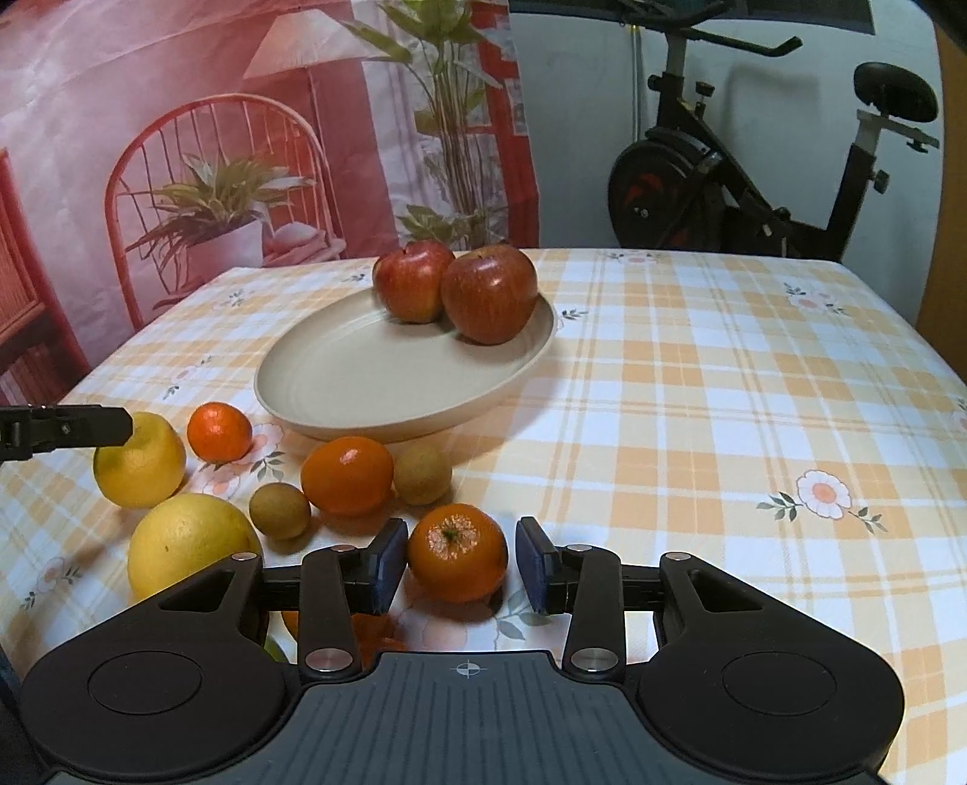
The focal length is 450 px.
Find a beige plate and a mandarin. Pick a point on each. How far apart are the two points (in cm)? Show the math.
Beige plate: pixel (350, 369), depth ≈ 29.8 cm
Mandarin: pixel (347, 475), depth ≈ 18.2 cm
Gap in the image plane ≈ 6.5 cm
Depth gap = 29.8 - 18.2 = 11.6 cm
Distance = sqrt(gap in the image plane^2 + depth gap^2) = sqrt(6.5^2 + 11.6^2) = 13.3 cm
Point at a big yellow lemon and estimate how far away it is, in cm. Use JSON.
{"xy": [136, 475], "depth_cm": 19.6}
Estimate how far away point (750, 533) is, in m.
0.153
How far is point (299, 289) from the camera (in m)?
0.477
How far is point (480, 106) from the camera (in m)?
0.796
